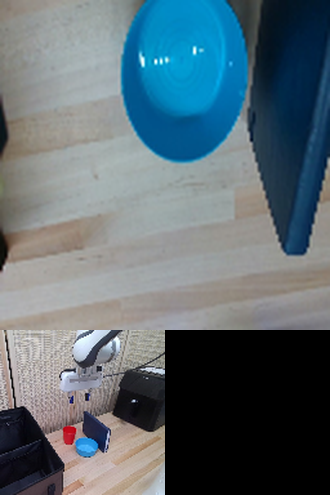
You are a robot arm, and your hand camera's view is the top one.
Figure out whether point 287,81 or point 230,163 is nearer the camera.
Point 287,81

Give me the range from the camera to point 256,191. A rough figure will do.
378 millimeters

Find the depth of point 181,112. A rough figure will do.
336 millimeters

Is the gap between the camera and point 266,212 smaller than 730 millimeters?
Yes

